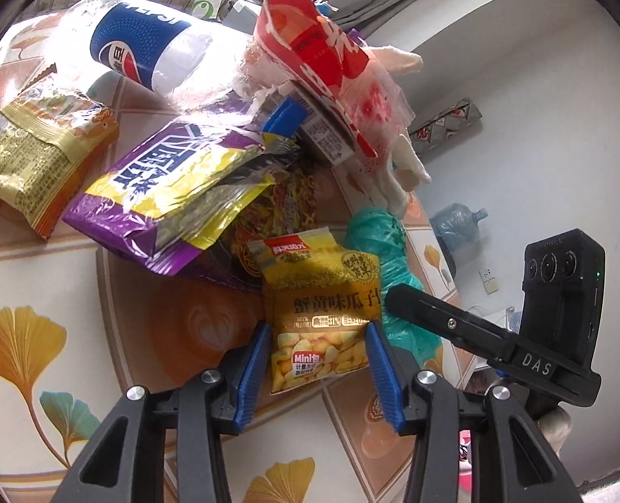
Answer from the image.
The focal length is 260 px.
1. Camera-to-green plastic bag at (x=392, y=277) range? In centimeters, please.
About 15.7cm.
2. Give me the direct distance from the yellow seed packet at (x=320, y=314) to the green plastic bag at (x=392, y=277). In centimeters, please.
About 6.6cm.
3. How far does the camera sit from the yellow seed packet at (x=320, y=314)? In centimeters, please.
About 11.3cm.
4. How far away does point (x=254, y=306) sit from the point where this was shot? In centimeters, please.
About 14.2cm.
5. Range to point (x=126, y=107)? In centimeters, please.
About 13.5cm.
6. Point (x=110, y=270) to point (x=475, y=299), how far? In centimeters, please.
About 184.5cm.
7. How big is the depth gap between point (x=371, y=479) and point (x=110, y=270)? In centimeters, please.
About 3.0cm.
